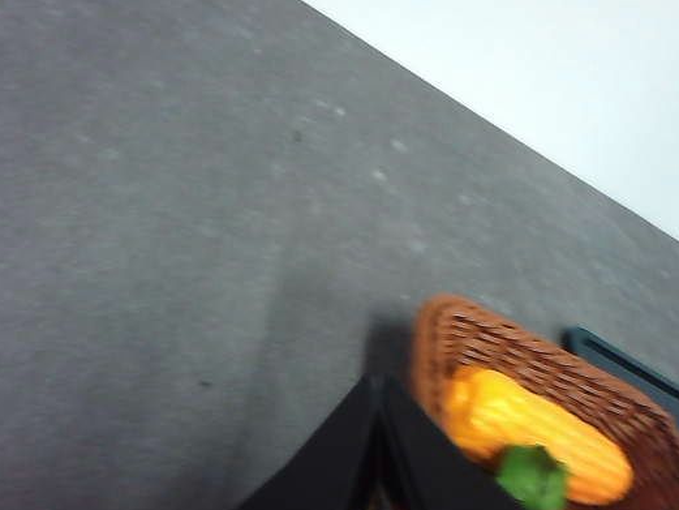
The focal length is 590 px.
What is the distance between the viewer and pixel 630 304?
609 mm

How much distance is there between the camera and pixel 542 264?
0.565m

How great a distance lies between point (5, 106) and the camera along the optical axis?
0.343 metres

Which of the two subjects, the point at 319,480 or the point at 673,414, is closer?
the point at 319,480

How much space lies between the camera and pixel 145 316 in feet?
0.978

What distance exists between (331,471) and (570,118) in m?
0.765

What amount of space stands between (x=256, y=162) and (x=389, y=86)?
287 millimetres

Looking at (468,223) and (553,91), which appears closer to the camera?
(468,223)

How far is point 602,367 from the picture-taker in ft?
1.603

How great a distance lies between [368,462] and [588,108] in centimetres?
75.5

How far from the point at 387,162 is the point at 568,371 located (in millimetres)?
264

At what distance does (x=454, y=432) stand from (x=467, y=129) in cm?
48.7

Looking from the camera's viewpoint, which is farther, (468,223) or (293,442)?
(468,223)

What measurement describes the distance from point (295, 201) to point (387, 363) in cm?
13.6

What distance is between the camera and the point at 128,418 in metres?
0.260

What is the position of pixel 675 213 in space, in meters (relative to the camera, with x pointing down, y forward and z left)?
(-0.061, 0.835, -0.491)

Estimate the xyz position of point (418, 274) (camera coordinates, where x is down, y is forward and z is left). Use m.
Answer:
(0.015, 0.444, -0.060)

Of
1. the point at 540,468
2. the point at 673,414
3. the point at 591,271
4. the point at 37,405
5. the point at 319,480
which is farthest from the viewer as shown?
the point at 591,271

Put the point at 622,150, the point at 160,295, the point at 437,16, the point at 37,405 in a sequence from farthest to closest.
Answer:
the point at 622,150, the point at 437,16, the point at 160,295, the point at 37,405

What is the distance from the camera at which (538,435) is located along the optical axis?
29.7cm

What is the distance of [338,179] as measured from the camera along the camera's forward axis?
474mm

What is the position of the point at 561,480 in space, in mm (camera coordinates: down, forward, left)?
(112, 290, -110)

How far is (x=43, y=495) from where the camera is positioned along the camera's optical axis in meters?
0.226
